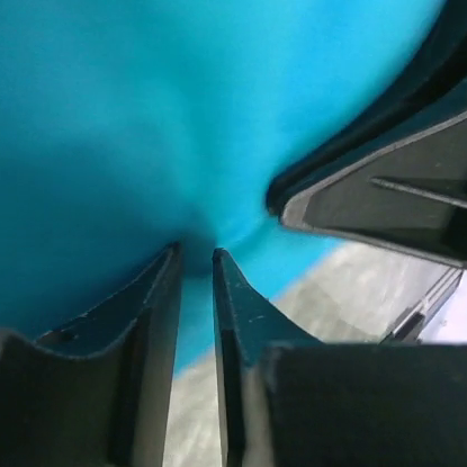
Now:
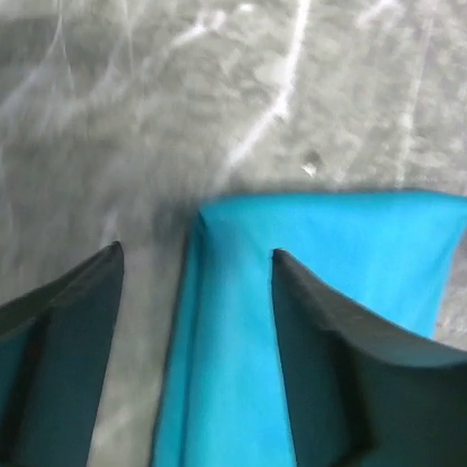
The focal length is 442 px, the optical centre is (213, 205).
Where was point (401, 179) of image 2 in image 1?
out of view
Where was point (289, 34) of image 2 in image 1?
out of view
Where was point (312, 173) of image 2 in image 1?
out of view
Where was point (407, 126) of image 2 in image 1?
out of view
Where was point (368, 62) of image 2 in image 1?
out of view
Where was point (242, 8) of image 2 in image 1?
out of view
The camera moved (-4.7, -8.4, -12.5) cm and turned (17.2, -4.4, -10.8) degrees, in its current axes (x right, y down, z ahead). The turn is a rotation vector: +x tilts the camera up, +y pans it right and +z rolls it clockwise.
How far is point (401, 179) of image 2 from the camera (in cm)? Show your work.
Same point in image 1: out of view, so can't triangulate
Estimated depth ≈ 28.7 cm
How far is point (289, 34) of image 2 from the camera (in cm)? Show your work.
Same point in image 1: out of view, so can't triangulate
Estimated depth ≈ 19.5 cm
